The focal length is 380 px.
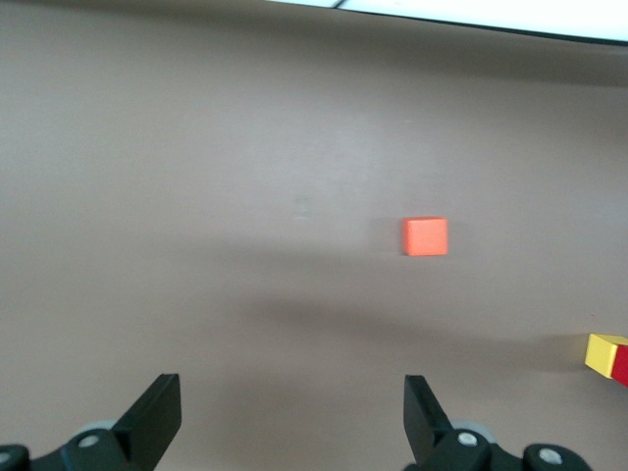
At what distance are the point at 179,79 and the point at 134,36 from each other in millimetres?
84

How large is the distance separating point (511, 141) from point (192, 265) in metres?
0.494

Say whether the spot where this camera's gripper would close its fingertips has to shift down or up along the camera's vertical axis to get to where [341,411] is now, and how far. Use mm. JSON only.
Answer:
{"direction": "down", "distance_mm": 205}

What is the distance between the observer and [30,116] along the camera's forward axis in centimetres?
54.4

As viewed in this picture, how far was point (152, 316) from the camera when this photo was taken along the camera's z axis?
57.8 centimetres

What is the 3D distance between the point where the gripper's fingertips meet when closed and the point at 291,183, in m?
0.411

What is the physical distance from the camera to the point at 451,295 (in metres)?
0.564

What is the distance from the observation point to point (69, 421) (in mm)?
602

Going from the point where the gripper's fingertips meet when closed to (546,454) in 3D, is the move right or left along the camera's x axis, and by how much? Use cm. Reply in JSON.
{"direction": "right", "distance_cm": 6.8}

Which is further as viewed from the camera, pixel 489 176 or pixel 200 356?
pixel 200 356

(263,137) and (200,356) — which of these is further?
(200,356)

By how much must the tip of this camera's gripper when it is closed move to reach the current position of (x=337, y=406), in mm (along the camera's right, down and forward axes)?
(41, 197, 424)

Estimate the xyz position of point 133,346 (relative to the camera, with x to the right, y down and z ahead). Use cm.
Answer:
(-28.3, 16.6, 58.5)

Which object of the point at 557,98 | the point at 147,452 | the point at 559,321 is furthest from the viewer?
the point at 559,321

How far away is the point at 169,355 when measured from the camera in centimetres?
58.5

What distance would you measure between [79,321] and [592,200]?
0.784 metres

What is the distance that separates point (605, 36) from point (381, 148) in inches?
13.03

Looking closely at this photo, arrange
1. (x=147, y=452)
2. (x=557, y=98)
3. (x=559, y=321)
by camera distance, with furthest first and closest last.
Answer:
(x=559, y=321)
(x=557, y=98)
(x=147, y=452)

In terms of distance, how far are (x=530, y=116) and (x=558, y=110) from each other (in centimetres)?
4.0

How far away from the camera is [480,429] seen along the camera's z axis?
0.585 metres

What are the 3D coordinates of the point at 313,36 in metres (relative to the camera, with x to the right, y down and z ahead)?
(-0.005, -0.281, 0.523)

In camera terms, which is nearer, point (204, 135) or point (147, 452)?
point (147, 452)

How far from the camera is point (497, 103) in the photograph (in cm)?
52.8

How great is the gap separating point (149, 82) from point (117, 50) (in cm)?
6.2

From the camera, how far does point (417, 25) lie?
51.8 cm

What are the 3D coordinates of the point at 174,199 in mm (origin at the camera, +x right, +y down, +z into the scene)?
(-209, -59, 555)

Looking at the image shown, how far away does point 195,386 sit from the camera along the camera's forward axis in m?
0.590
